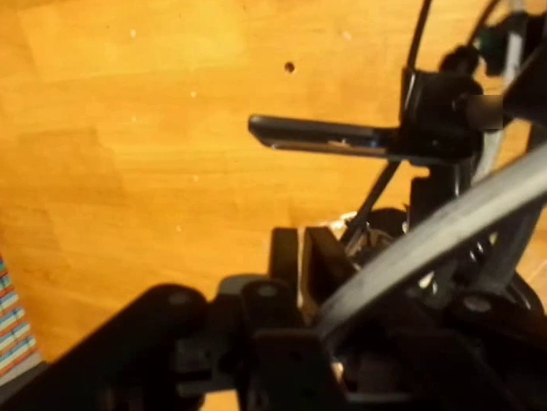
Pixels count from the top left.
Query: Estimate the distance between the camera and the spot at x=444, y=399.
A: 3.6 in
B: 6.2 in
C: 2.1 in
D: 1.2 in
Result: A
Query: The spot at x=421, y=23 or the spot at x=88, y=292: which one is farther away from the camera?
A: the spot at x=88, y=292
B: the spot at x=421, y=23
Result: A
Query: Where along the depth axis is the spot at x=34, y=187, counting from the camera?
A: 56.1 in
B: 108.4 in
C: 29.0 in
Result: C
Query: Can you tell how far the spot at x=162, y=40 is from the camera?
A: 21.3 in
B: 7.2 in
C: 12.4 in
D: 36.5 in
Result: A
